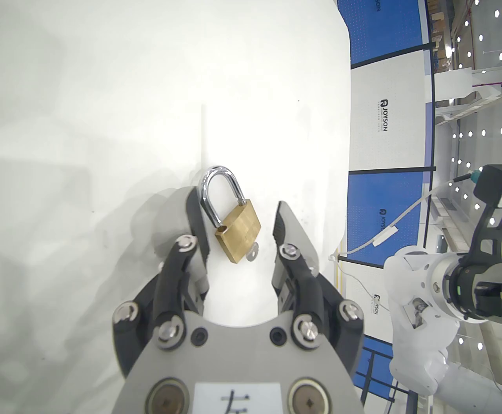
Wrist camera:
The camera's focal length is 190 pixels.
How big is the brass padlock along its longest side? Roughly is fine. Spell it out.
Answer:
Eight centimetres.
Depth estimate for the brass padlock, please. Roughly is fine. Spell it out.
Answer:
Fifteen centimetres.
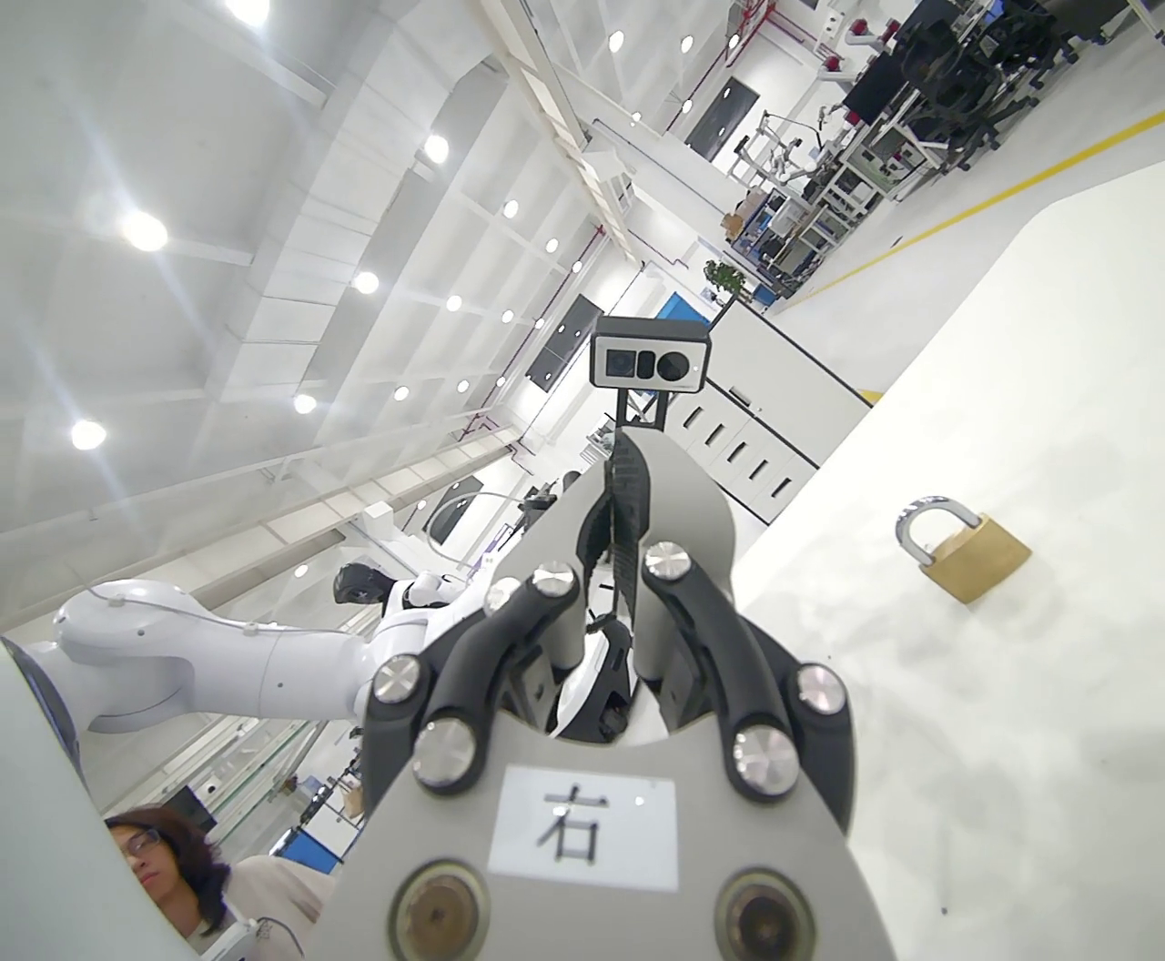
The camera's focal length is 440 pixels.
How big is the padlock along its longest side? Roughly is fine. Spell it out.
Answer:
Six centimetres.
Depth estimate for the steel shackle, please. Roughly is fine. Spell it out.
Answer:
Twenty-two centimetres.
